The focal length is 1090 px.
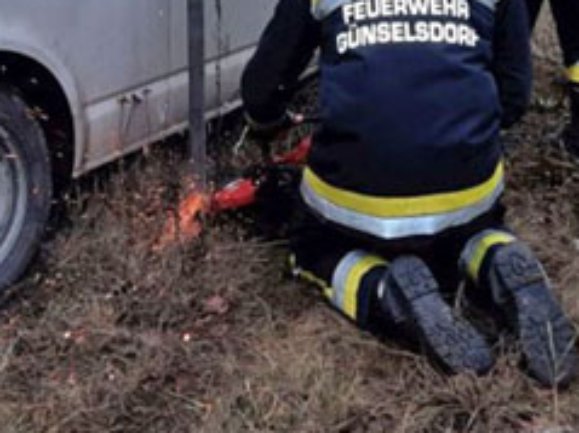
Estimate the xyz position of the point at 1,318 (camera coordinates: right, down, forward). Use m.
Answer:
(-0.82, 0.29, 3.09)

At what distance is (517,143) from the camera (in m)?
4.49

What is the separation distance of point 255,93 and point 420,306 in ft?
2.79

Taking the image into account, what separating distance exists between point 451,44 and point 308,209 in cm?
67

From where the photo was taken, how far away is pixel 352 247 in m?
3.17

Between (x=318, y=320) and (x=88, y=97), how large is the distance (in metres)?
0.99

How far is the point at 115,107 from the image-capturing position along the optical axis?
11.3 ft

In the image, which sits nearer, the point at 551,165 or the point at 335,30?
the point at 335,30

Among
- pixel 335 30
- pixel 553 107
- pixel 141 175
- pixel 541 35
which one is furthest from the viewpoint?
pixel 541 35

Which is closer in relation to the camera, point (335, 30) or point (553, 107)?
point (335, 30)

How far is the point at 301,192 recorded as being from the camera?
330 cm

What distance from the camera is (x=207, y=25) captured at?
12.3 feet

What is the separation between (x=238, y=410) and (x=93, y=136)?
1.13 meters

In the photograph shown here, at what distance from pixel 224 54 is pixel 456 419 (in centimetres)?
176

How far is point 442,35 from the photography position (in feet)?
9.57

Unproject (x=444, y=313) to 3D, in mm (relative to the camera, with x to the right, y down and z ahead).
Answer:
(400, 249, 2842)

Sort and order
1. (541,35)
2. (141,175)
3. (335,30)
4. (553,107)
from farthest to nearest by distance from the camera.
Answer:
(541,35)
(553,107)
(141,175)
(335,30)

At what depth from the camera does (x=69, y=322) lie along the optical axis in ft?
9.83

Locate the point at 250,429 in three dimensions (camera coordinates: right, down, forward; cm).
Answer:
(-9, 50, 259)

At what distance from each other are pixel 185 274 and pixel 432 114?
0.90m

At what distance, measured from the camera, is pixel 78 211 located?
3548 mm

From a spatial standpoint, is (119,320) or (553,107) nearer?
(119,320)

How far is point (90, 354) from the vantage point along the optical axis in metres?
2.89
